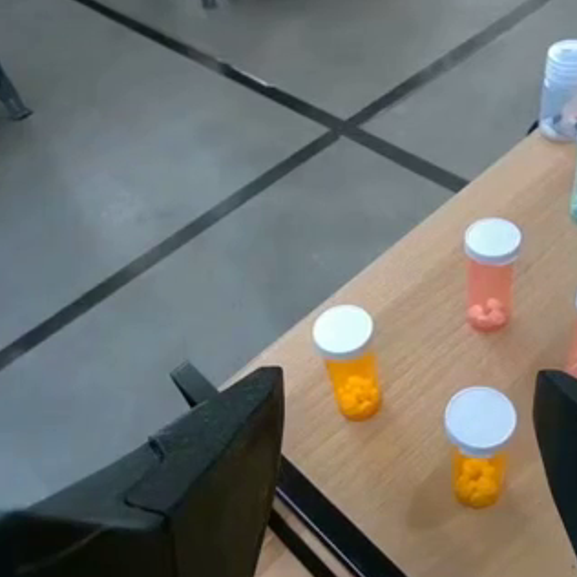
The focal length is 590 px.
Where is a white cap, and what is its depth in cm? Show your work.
Location: (479, 411)
Edge pixels: (455, 443), (504, 394)
Span in the image = sqrt((504 - 455)**2 + (443 - 394)**2) = 69 px
Actual span ~ 2.7 cm
Distance from the camera = focal length * actual span / span in the image = 590 * 2.7 / 69 = 23.1 cm
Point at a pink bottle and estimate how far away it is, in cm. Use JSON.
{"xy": [492, 234], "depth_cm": 28.6}
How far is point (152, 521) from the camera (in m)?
0.06
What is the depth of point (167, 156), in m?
2.29
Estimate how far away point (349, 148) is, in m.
2.18
